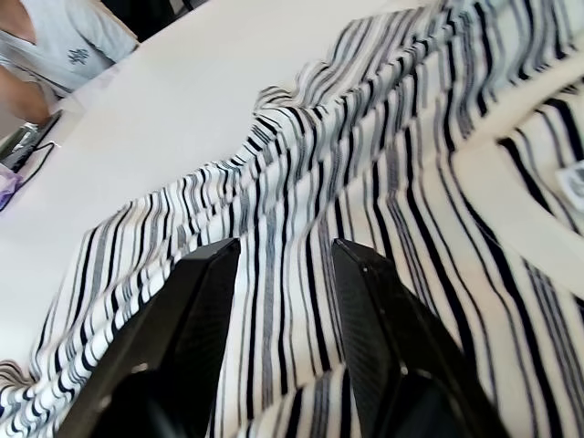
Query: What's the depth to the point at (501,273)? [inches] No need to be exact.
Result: 5
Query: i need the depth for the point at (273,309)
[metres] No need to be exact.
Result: 0.16
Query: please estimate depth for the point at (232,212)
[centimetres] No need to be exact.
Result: 21
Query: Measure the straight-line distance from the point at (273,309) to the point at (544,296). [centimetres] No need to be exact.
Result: 12
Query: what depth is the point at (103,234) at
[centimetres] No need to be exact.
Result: 27
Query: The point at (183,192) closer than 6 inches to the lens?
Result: no
